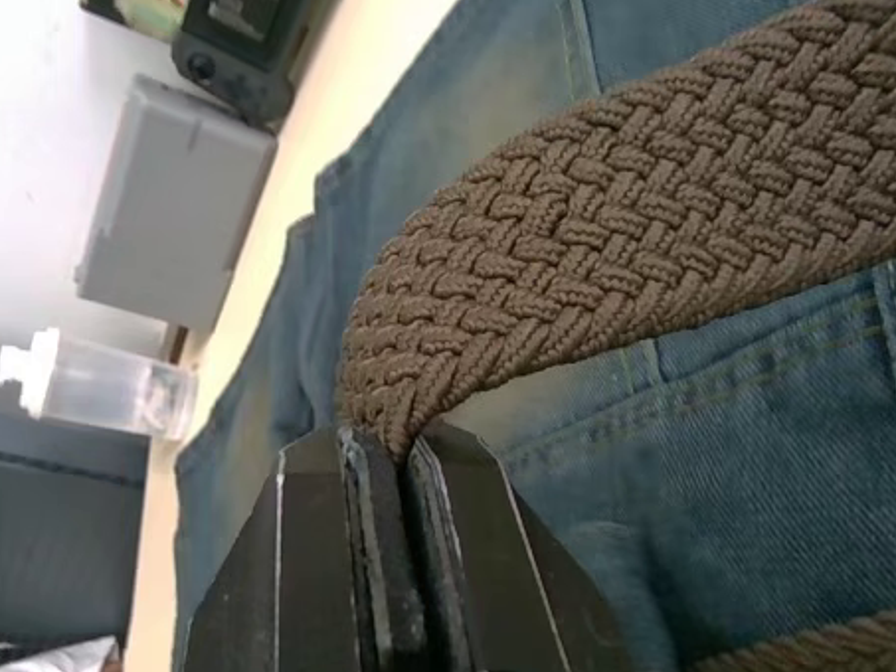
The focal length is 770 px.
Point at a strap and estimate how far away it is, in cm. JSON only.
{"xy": [798, 157], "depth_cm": 7.5}
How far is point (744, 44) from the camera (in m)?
0.08
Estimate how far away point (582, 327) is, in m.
0.08
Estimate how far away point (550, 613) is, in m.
0.06
